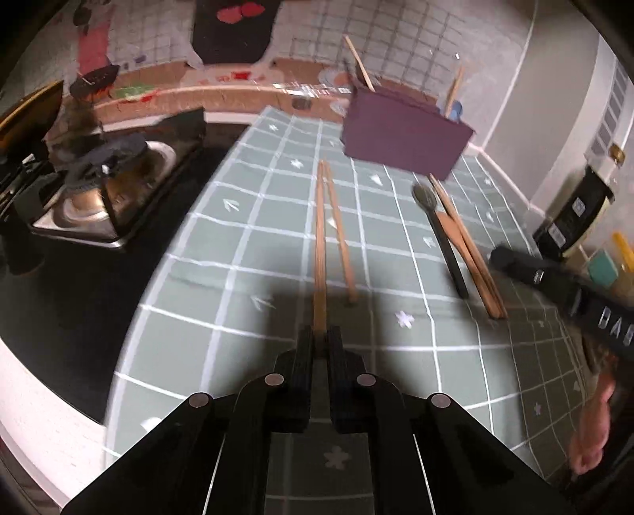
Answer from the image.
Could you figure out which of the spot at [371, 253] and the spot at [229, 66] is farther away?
The spot at [229, 66].
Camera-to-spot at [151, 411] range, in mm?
92 millimetres.
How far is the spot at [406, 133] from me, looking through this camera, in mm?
282 millimetres.
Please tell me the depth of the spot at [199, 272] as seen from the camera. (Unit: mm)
159 millimetres.
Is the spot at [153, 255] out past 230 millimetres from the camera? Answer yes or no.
No.
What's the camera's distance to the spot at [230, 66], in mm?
311 millimetres.
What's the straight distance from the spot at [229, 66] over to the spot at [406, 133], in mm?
340 millimetres.
